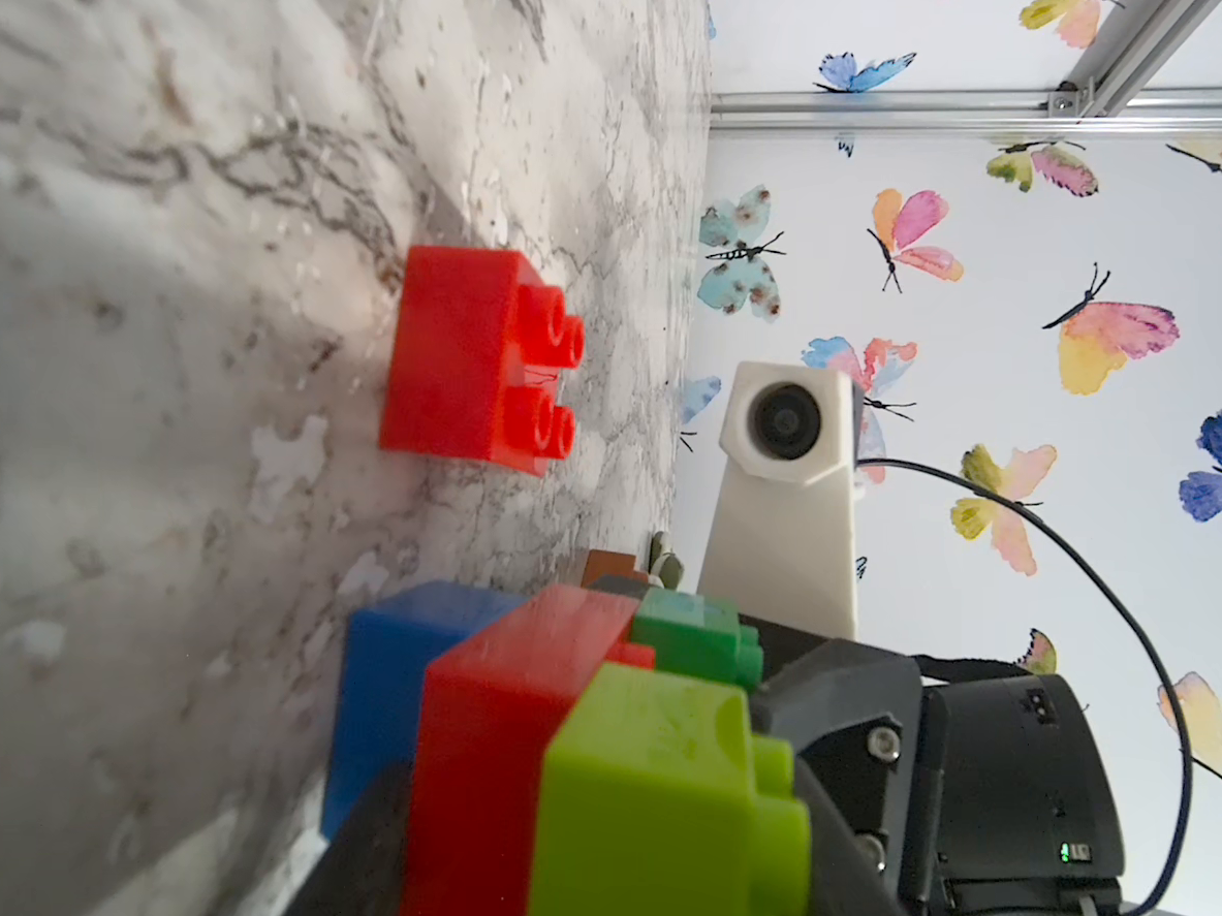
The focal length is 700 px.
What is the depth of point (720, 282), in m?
0.791
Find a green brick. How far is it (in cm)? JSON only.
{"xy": [671, 861], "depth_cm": 6.0}
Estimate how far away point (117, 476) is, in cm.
6.3
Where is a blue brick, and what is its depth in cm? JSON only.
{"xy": [424, 621], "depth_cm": 10.4}
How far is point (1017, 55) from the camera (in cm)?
66.5
